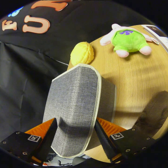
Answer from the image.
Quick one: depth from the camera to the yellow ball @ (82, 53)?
38.2 centimeters

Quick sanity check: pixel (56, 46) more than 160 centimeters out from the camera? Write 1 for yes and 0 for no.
0

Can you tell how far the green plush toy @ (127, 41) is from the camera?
18.6 centimeters

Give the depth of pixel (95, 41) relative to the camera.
49.4 centimeters

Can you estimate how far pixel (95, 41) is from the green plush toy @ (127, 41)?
37.0 centimeters

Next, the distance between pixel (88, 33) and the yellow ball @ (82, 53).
32.6 centimeters

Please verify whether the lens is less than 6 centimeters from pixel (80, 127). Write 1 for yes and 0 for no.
0

